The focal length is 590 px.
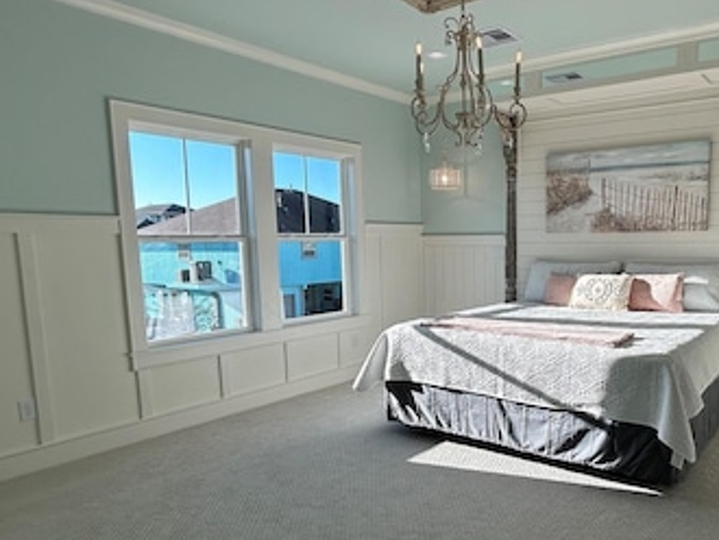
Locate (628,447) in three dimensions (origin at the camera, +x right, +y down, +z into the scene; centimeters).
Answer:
(134, 88, 266)

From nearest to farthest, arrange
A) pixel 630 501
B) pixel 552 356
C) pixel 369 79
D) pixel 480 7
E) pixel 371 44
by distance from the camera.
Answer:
1. pixel 630 501
2. pixel 552 356
3. pixel 480 7
4. pixel 371 44
5. pixel 369 79

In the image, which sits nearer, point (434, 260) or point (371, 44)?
point (371, 44)

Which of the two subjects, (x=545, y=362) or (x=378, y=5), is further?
(x=378, y=5)

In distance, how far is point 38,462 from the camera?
11.8 feet

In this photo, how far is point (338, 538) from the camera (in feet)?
8.05

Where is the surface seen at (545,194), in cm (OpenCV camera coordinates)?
(165, -65, 498)

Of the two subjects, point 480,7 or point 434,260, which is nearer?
point 480,7

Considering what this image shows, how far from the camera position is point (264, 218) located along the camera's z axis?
461cm

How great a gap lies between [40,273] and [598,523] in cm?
319

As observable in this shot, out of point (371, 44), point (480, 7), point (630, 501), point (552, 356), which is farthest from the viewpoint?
point (371, 44)

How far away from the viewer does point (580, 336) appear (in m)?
3.07

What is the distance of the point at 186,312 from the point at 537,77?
307cm

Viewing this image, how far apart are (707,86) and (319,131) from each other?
9.69ft

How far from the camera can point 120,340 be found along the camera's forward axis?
13.0 feet

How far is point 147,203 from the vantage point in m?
4.18

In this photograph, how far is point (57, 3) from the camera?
372 centimetres

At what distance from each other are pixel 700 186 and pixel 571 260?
3.87 feet

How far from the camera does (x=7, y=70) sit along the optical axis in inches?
140

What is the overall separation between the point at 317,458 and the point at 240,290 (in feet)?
5.50

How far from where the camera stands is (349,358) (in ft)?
17.3

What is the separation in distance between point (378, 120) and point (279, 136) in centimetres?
115

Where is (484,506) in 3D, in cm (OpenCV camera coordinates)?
(59, 110, 260)
